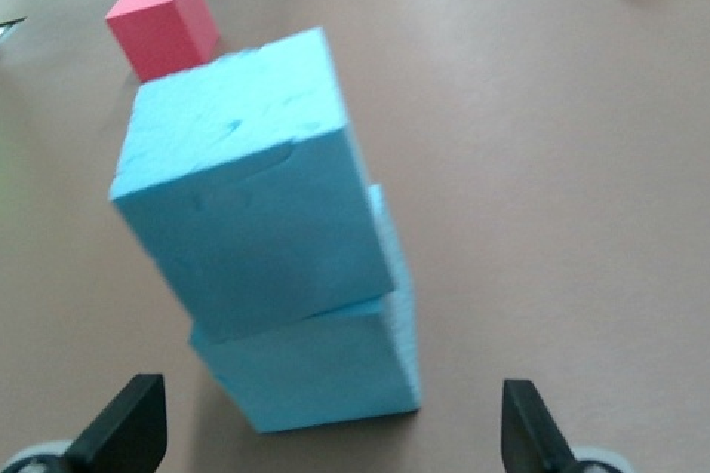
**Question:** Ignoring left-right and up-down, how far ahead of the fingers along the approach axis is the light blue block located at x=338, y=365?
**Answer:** 3 centimetres

